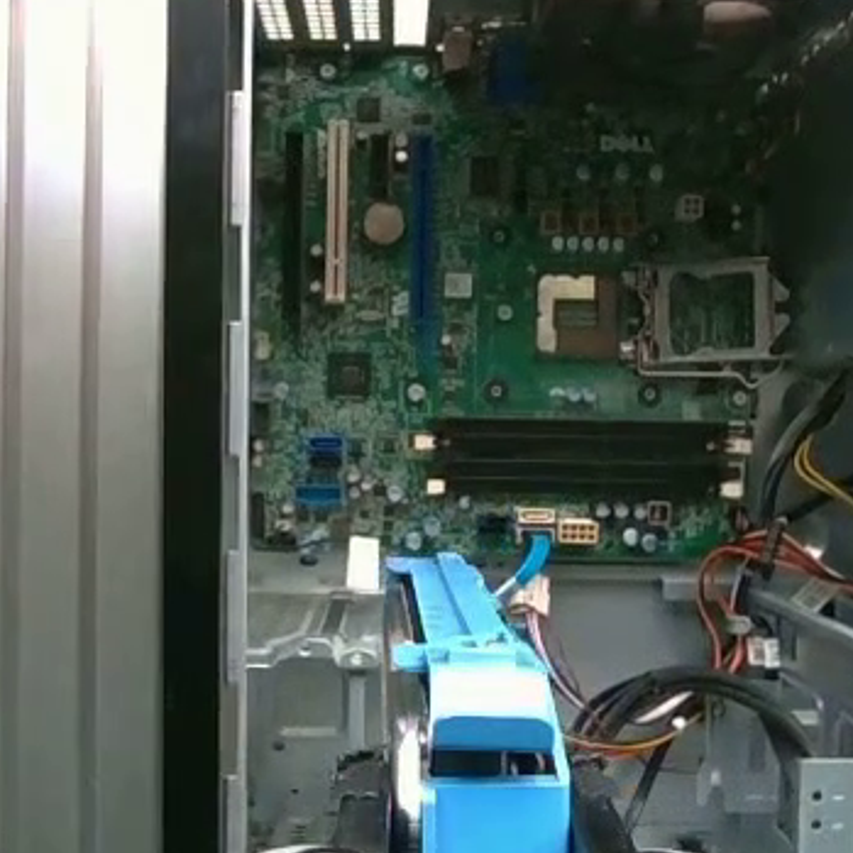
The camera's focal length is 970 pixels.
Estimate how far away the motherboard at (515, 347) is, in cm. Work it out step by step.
Actual size: about 22.5 cm
Edges: (515, 84), (515, 553)
Size in the image = 553 - 84 = 469 px
Depth = focal length * actual size / size in the image = 970 * 22.5 / 469 = 46.5 cm
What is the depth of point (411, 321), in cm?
46.7
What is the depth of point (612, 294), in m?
0.47
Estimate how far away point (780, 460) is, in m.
0.46
